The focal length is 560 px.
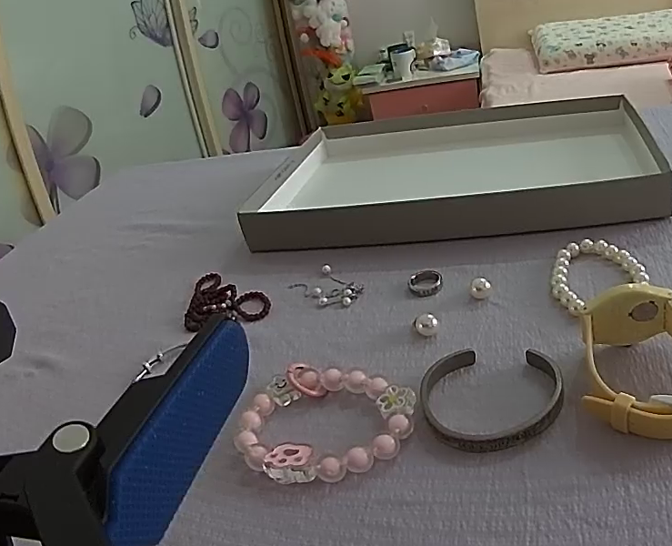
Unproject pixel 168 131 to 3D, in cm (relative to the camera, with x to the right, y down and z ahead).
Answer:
(-53.3, -40.7, 165.6)

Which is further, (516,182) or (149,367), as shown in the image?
(516,182)

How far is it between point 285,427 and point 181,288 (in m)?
0.19

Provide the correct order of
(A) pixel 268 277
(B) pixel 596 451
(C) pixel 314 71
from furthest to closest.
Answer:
(C) pixel 314 71 > (A) pixel 268 277 > (B) pixel 596 451

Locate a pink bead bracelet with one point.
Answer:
(327, 424)

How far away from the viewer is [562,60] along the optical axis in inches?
67.55

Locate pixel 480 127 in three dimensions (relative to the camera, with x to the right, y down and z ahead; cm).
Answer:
(14.4, -14.6, 53.8)

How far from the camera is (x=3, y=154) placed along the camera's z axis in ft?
3.35

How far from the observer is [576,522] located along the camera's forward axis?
186 mm

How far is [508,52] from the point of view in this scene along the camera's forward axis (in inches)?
82.43

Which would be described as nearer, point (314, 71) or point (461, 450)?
point (461, 450)

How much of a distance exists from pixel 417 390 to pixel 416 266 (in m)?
0.12

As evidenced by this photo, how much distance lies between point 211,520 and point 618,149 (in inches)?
17.11

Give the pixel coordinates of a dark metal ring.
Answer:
[425, 283]

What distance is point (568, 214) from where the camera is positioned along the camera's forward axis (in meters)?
0.35

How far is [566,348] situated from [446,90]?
1.94m

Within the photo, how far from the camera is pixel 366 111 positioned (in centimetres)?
229.2

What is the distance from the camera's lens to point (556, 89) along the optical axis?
62.86 inches

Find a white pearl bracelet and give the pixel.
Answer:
[596,274]

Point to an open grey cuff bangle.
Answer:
(491, 406)

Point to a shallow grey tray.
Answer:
(456, 192)

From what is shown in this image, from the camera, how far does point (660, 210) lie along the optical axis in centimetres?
33.2

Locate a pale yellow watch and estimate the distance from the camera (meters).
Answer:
[641,365], 0.240 meters
